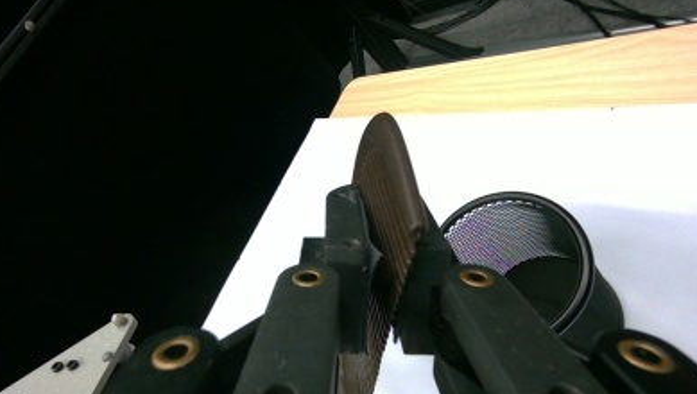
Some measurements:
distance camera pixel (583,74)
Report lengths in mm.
374mm
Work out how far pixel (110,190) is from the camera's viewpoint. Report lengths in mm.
1042mm
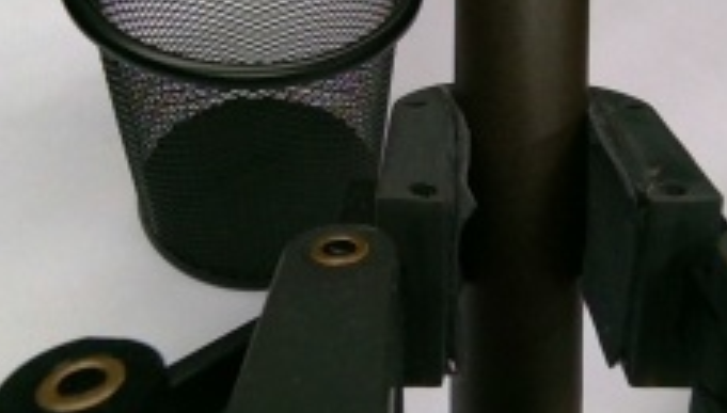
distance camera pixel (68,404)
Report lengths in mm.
64mm
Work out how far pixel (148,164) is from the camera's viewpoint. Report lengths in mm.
202mm
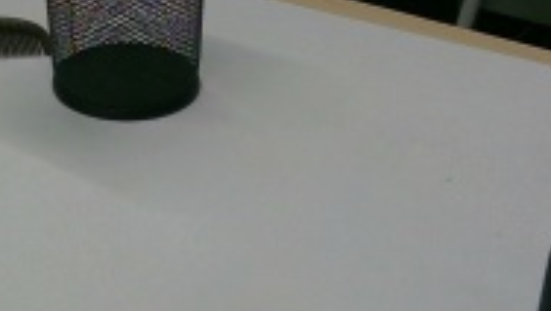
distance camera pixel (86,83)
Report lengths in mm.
319mm
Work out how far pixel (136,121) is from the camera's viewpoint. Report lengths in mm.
330mm
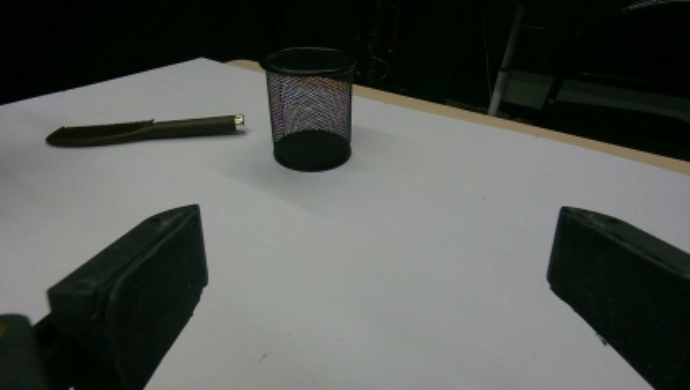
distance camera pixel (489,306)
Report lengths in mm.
223mm
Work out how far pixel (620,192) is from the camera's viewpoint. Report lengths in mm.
328mm
